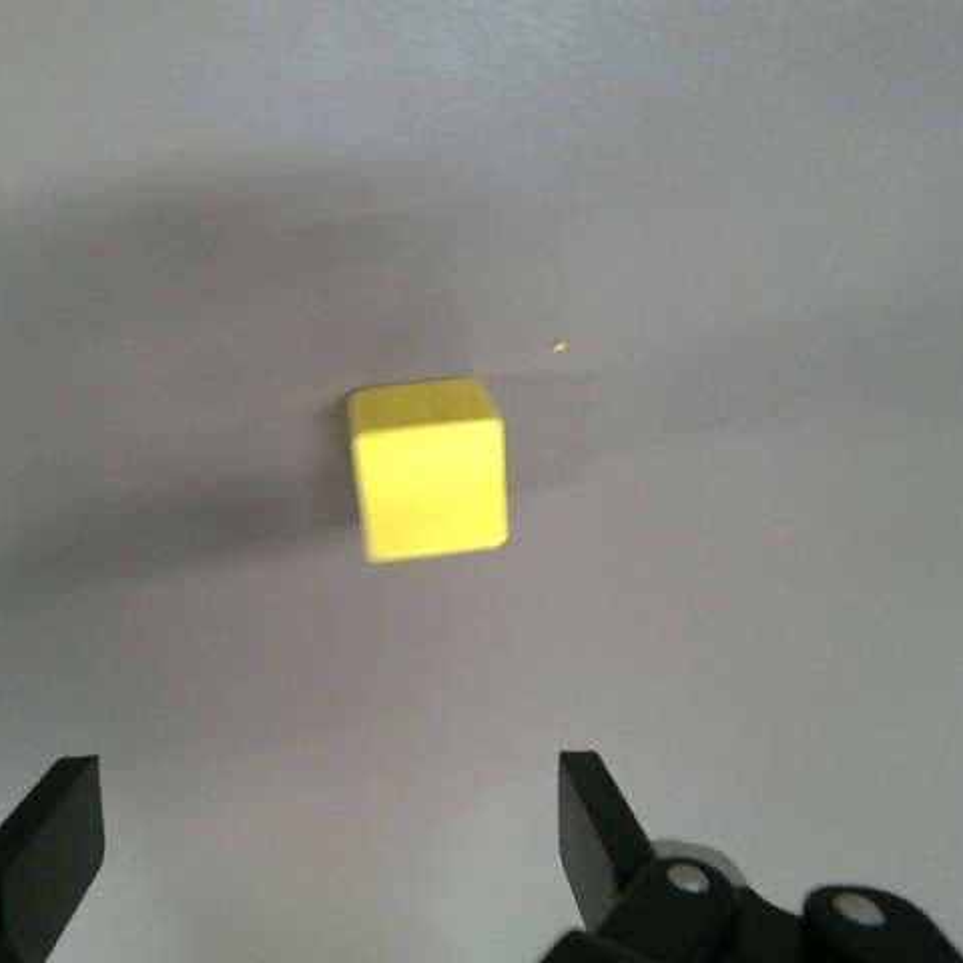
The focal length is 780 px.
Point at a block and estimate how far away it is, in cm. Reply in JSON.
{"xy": [430, 464], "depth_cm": 25.5}
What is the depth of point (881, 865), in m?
0.429
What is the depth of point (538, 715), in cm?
36.9
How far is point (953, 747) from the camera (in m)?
0.392
